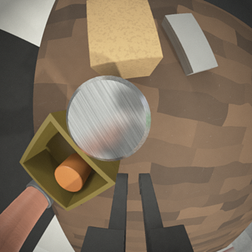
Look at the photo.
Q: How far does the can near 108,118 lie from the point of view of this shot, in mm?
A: 85 millimeters
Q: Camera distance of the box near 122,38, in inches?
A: 3.8 inches
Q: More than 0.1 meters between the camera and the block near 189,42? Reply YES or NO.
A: YES
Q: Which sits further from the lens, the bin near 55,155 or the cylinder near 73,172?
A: the bin
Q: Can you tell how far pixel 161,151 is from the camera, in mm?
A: 217 millimeters
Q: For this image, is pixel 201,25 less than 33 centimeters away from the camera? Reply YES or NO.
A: YES
